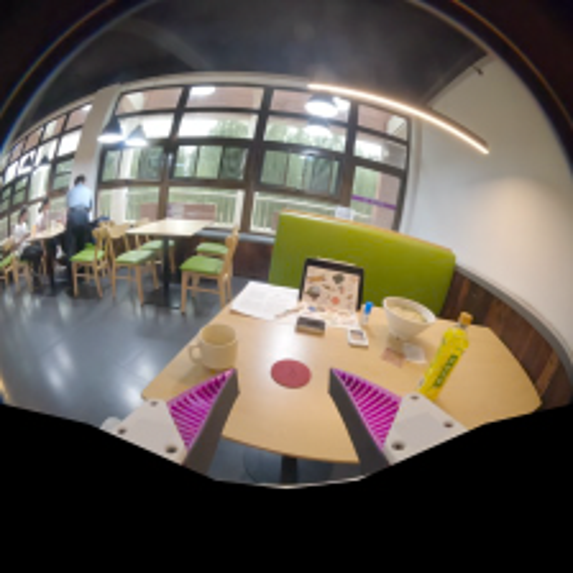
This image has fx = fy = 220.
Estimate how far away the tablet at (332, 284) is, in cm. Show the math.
Real size ≈ 24.8 cm
Opposite edges: (301, 278), (362, 290)
Apparent size = √((362 − 301)² + (290 − 278)²) = 62 px
Depth = focal length × real size ÷ apparent size = 220 × 24.8 ÷ 62 = 88.0 cm
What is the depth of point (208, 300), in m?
2.38
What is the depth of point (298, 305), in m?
0.82
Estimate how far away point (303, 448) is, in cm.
29.4
